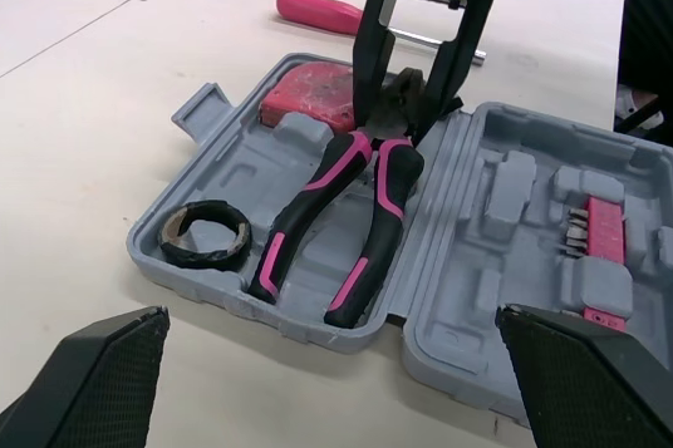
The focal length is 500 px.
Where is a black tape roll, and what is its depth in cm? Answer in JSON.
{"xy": [215, 211], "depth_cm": 23.7}
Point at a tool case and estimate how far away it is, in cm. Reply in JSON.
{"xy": [507, 170], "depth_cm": 26.1}
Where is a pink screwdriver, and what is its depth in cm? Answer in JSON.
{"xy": [299, 6], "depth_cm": 38.8}
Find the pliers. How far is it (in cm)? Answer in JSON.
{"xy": [391, 122], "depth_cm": 25.0}
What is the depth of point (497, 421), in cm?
19.2
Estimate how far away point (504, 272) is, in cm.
22.9
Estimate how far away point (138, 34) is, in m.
0.385
